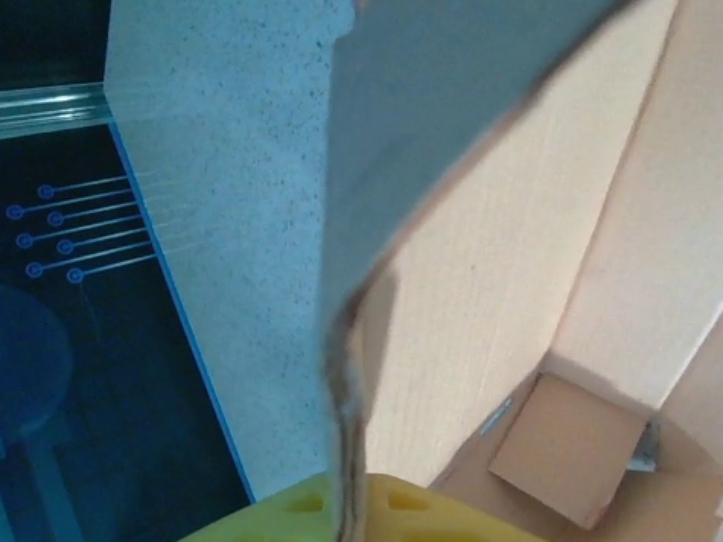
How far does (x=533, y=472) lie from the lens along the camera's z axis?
187 mm

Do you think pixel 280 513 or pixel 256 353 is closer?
pixel 280 513

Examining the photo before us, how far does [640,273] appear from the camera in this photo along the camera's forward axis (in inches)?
6.64

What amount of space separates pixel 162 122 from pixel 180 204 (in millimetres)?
77

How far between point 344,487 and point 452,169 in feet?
0.120

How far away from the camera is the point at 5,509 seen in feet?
1.913

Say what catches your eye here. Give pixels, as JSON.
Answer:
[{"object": "paper box", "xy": [591, 218]}]

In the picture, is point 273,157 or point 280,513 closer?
point 280,513

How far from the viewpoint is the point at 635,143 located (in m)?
0.157

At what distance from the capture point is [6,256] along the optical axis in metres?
0.661

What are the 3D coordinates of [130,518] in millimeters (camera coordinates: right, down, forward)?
(-250, 267, 629)

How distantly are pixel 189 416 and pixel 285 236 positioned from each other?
38.7 cm

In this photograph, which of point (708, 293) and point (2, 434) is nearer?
point (708, 293)

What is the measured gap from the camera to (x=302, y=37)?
0.312 metres

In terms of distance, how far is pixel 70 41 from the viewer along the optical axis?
661mm

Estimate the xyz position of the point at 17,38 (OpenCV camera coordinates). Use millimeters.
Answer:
(-366, -247, 626)

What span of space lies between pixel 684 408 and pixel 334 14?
223 millimetres

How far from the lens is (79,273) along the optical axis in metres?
0.690
